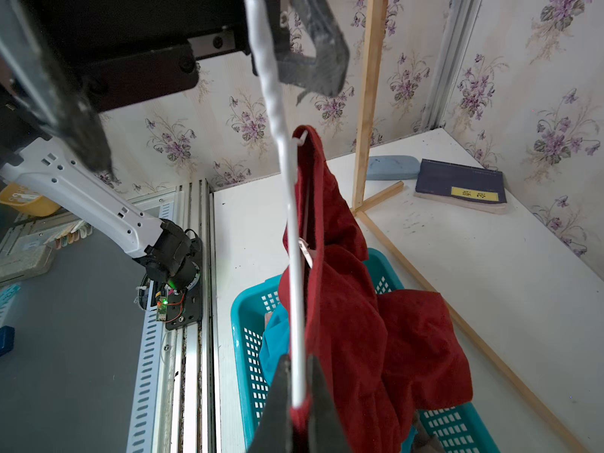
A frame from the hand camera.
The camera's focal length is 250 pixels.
Seen from the camera, point (125, 271) lies at a depth of 58.8 centimeters.
Seen from the camera, point (6, 42) lies at a depth of 6.3 centimeters.
Seen from the camera, point (542, 415) lies at a depth of 36.6 centimeters.
Seen from the camera, point (508, 336) lies at a depth of 43.2 centimeters.
Seen from the camera, point (252, 288) lies at a depth of 41.4 centimeters.
